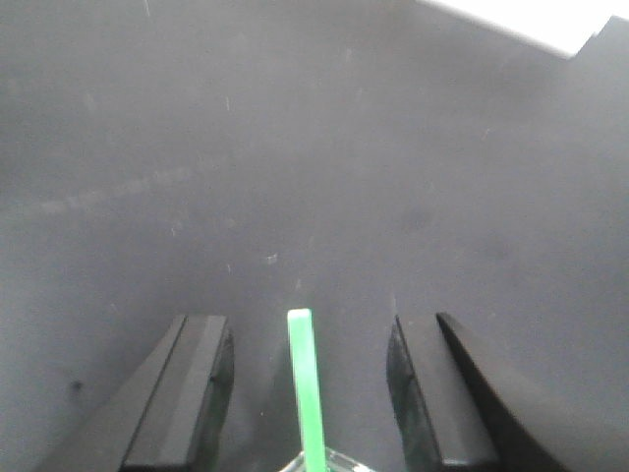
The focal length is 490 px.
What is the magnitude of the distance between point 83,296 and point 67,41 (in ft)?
0.553

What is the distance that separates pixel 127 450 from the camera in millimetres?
70

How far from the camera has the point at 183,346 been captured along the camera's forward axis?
96 millimetres

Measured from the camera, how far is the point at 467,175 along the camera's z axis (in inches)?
11.42

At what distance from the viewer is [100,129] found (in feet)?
0.861

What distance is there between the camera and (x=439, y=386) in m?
0.087

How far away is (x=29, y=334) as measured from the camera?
201mm

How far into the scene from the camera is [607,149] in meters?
0.324

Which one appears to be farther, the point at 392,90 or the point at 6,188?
the point at 392,90

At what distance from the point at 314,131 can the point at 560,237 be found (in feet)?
0.502

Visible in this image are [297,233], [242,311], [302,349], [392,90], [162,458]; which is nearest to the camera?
[162,458]

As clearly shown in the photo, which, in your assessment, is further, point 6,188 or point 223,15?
point 223,15

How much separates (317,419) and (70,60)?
25.4 centimetres

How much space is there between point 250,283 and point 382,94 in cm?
16.0

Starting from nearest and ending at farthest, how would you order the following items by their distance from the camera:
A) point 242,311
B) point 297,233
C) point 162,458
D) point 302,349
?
1. point 162,458
2. point 302,349
3. point 242,311
4. point 297,233

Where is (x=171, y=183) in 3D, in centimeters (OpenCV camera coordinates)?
(-7.4, -1.9, 25.2)

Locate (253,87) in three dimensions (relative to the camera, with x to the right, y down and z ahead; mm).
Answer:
(-38, -82, 300)

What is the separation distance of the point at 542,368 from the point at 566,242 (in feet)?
0.263

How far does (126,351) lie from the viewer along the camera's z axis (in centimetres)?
20.3

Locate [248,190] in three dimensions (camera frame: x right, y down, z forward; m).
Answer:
(-0.035, -0.016, 0.258)

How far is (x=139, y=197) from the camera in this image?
24.4 cm

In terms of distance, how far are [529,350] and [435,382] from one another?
171 millimetres

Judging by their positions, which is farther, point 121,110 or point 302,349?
point 121,110
